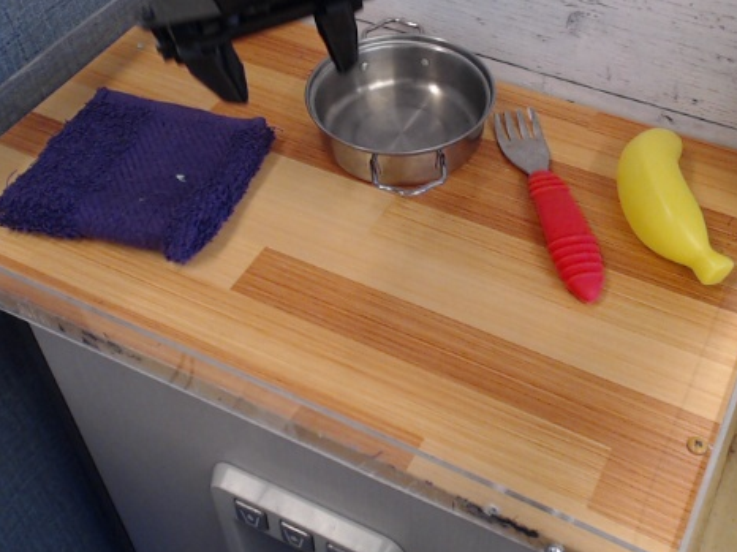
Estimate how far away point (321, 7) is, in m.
0.428
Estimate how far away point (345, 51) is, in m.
0.451
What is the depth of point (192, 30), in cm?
42.8
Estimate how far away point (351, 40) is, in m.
0.444
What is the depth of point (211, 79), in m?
0.447
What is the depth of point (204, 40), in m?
0.431
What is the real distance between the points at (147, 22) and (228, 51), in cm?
5.2
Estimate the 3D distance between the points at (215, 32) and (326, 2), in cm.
5.3
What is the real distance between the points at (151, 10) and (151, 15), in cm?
0.3
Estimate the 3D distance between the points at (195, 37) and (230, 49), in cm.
4.0
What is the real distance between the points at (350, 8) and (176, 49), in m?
0.082
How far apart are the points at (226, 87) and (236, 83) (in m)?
0.007
